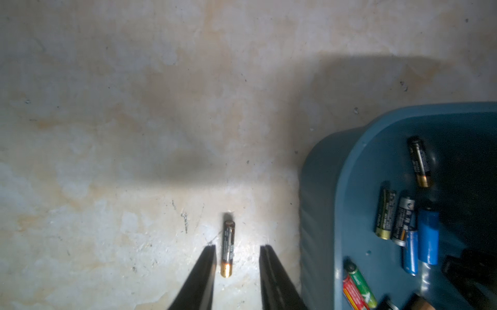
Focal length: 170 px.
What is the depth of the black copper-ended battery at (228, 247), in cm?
13.7
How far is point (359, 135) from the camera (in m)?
0.09
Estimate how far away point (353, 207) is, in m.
0.16
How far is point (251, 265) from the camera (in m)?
0.16
